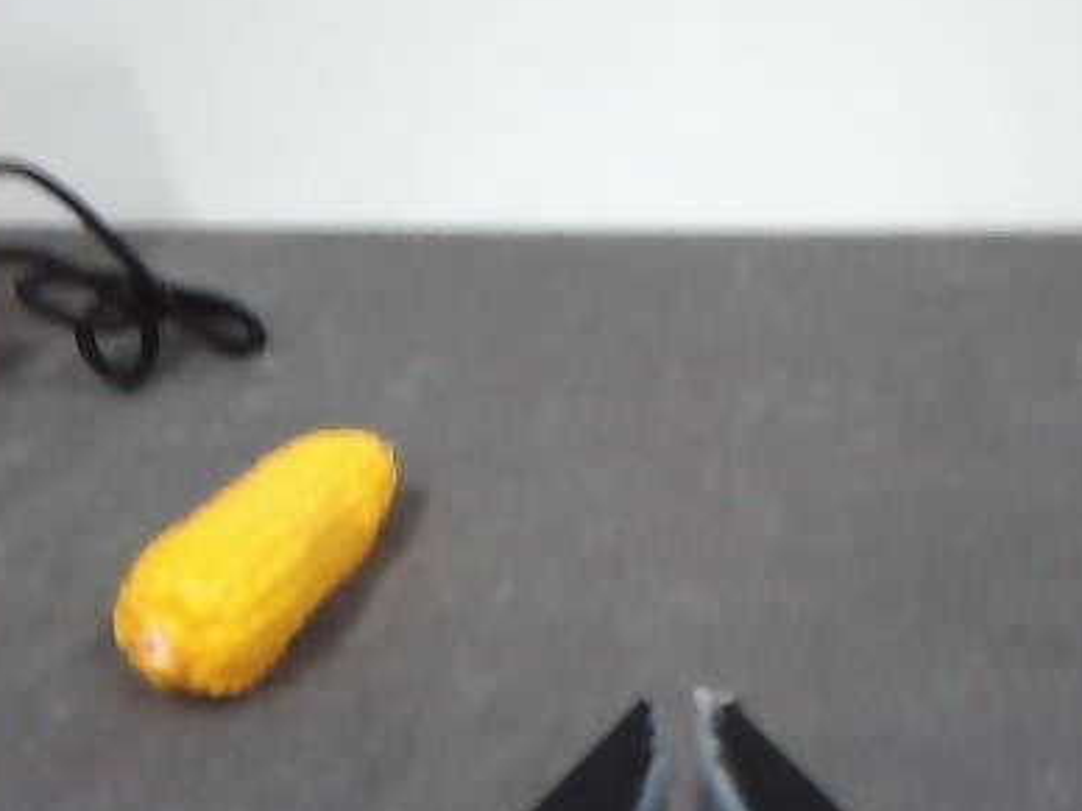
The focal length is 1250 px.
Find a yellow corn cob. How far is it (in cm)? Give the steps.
Position in the image: (218, 595)
Endpoints: (209, 503), (313, 607)
Size in pixels = √((313 − 209)² + (607 − 503)²) = 147 px
Real size ≈ 4.4 cm
Depth = focal length × real size / size in pixels = 1250 × 4.4 / 147 = 37.4 cm
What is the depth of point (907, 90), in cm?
71.8
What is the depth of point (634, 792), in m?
0.105
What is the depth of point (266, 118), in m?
0.727
